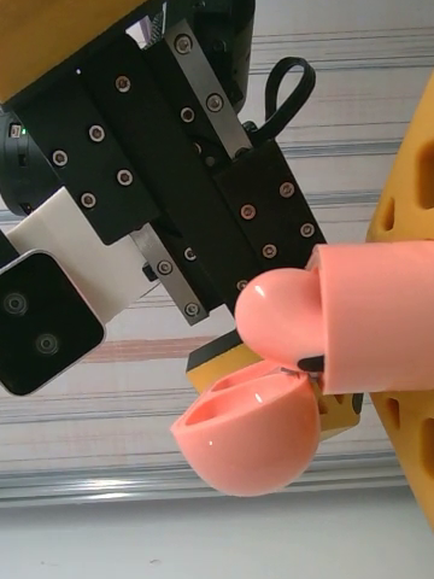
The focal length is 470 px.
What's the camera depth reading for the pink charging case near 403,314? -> 5.9 cm
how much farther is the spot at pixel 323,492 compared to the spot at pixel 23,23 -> 79.8 cm
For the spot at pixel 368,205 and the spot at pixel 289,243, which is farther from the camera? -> the spot at pixel 368,205
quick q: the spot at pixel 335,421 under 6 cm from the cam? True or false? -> false
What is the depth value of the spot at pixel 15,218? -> 72.2 cm
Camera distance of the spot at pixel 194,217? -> 16.0 cm
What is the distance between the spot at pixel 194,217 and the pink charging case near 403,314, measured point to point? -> 10.9 cm
